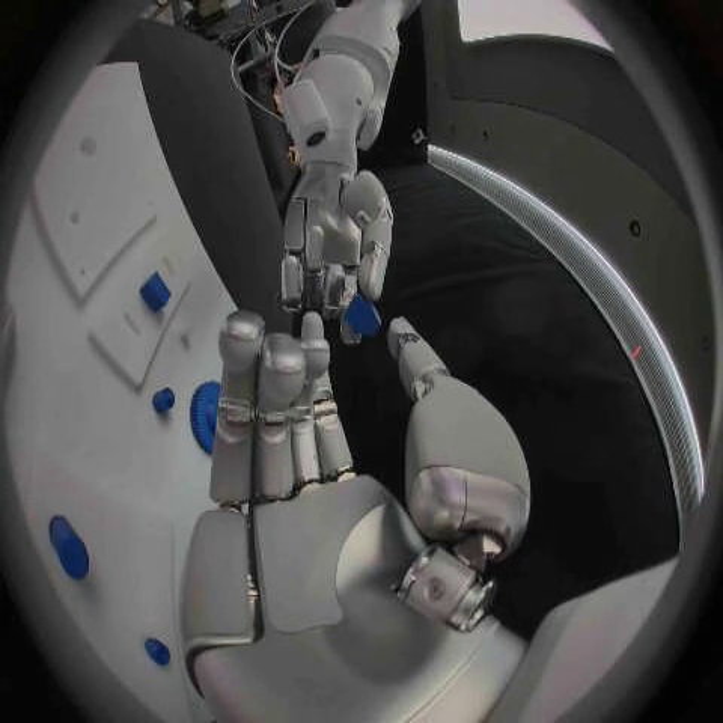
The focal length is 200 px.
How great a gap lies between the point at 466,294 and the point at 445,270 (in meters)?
0.182

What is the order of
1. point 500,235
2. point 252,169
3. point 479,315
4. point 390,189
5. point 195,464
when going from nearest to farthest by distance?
1. point 195,464
2. point 252,169
3. point 479,315
4. point 500,235
5. point 390,189

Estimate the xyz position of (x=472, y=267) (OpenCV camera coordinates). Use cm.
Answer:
(67.1, -43.2, 103.0)

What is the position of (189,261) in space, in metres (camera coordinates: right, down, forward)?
(-0.185, -0.088, 0.171)

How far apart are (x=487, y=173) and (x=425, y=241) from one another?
1.100 metres

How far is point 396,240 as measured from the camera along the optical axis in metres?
1.240

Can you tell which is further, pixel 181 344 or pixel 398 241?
pixel 398 241

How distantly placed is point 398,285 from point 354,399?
0.549 meters

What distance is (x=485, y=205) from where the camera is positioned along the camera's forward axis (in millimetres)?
1425

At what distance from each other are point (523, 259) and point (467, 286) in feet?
1.851

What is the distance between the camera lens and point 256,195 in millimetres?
395

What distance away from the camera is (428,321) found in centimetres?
89.0

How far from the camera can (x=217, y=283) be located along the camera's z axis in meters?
0.226

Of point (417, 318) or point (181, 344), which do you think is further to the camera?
point (417, 318)

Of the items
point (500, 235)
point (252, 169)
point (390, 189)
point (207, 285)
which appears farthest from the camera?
point (390, 189)

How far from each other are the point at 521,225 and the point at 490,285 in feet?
2.997

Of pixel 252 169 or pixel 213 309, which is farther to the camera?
pixel 252 169

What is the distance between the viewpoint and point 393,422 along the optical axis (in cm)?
70.6

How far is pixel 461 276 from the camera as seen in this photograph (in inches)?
39.52

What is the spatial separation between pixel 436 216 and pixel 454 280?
26.49 inches

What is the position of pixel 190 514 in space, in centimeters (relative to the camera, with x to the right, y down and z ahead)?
(-14.4, 10.8, 12.3)

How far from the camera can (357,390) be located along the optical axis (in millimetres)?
801

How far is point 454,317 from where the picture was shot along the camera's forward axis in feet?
2.884
